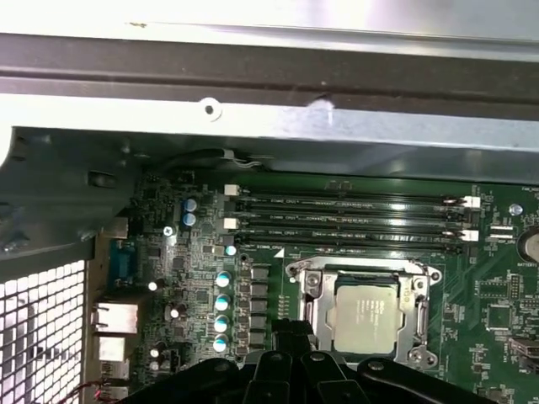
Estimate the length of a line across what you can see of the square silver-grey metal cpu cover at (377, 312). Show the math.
Physical span ~ 8.3 cm
Edges: (299, 309), (427, 315)
Span in the image = sqrt((427 - 299)**2 + (315 - 309)**2) = 128 px
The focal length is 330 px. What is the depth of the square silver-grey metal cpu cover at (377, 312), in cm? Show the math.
Depth = focal length * physical span / span in the image = 330 * 8.3 / 128 = 21.4 cm
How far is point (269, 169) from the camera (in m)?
0.21
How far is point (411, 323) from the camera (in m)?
0.21
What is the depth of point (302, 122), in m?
0.07
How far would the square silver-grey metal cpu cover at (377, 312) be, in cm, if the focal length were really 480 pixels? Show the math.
Depth = focal length * physical span / span in the image = 480 * 8.3 / 128 = 31.1 cm
